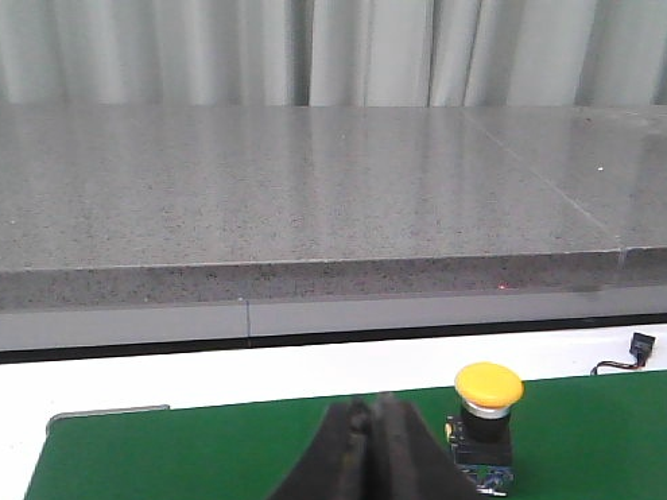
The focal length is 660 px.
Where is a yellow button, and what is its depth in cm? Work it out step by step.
Position in the image: (485, 384)
Edges: (456, 384), (522, 384)
Apparent span = 522 - 456 = 66 px
Physical span ≈ 3.8 cm
Depth = focal length × physical span / apparent span = 660 × 3.8 / 66 = 38.0 cm
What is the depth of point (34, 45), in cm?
106.8
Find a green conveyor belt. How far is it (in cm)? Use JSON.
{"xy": [635, 454], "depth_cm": 42.9}
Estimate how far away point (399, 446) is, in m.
0.094
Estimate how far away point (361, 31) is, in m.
1.148
